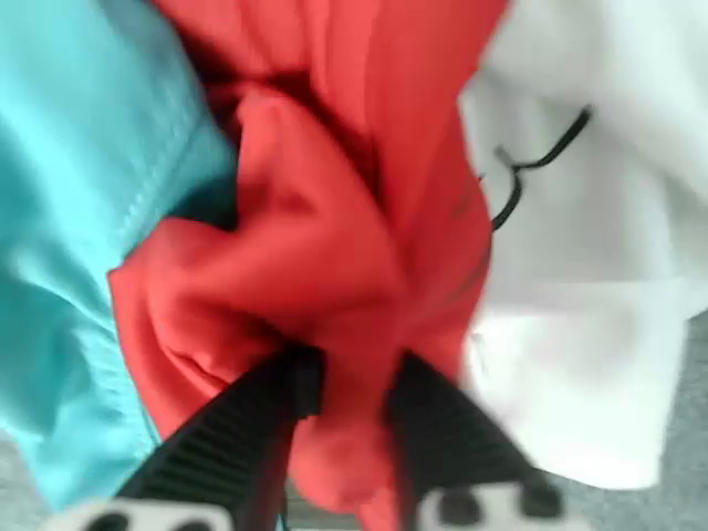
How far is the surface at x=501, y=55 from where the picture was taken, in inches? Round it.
roughly 4 in
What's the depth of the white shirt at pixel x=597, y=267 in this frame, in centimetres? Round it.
roughly 13 cm
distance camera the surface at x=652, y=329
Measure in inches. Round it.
roughly 5 in
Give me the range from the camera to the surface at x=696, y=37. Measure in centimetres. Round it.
roughly 11 cm
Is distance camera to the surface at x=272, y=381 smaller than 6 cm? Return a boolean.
false
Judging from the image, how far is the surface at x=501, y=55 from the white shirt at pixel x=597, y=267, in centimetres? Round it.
roughly 6 cm
